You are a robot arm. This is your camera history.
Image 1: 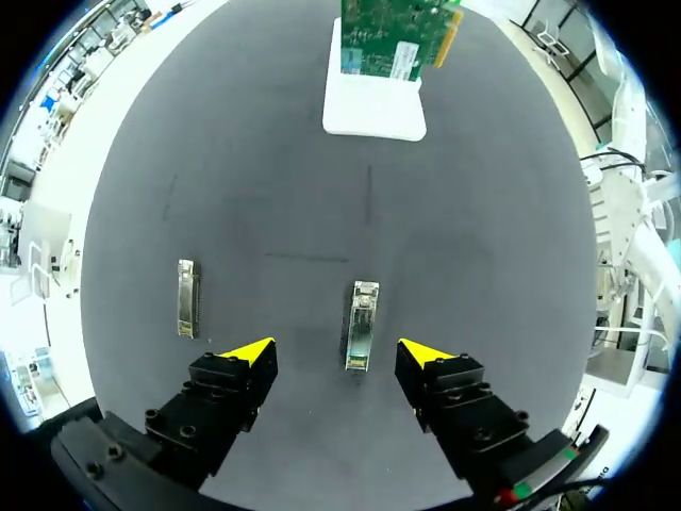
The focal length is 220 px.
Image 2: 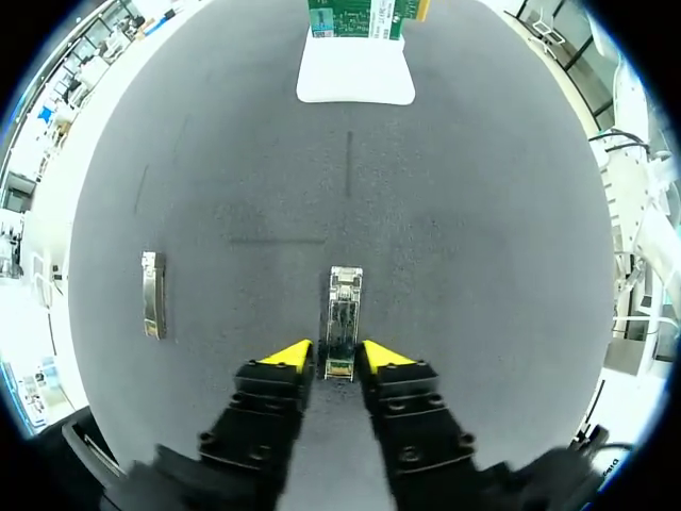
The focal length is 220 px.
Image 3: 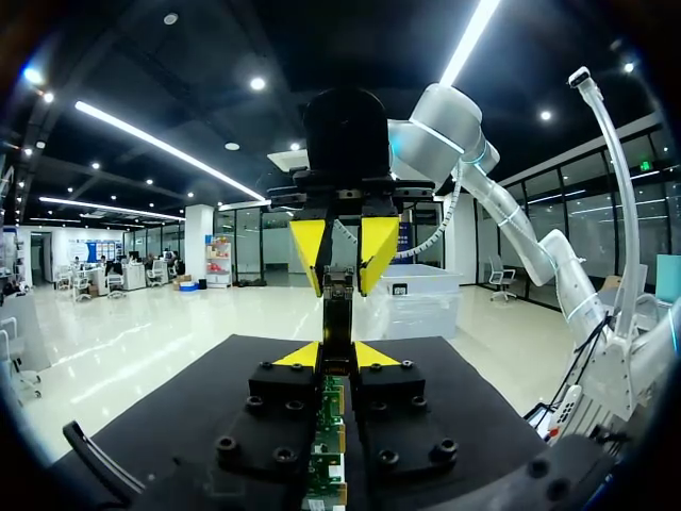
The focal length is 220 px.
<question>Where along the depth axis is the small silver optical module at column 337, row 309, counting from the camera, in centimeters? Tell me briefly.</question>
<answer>Close to 10.9cm.</answer>
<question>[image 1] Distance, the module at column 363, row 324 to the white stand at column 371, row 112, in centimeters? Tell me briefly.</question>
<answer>Looks like 15.7cm.</answer>
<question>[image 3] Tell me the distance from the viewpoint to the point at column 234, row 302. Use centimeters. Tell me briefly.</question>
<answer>Depth: 400.3cm.</answer>
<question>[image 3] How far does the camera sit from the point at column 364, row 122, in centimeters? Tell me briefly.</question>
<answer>The depth is 15.6cm.</answer>
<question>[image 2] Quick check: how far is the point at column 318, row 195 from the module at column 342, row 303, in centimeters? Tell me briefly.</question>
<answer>I'd say 5.8cm.</answer>
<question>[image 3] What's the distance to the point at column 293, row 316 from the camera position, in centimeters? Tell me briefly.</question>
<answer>Looks like 336.5cm.</answer>
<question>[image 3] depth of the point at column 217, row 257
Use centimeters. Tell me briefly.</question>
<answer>About 537.4cm from the camera.</answer>
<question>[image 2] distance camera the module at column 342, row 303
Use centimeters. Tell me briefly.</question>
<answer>10.7cm or so.</answer>
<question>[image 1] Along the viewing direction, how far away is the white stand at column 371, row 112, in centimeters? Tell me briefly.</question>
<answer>It's about 14.8cm away.</answer>
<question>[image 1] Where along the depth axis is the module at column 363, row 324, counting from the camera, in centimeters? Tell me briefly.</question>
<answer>Maybe 13.4cm.</answer>
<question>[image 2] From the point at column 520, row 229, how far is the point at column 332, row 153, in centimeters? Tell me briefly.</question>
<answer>Straight line: 13.2cm.</answer>
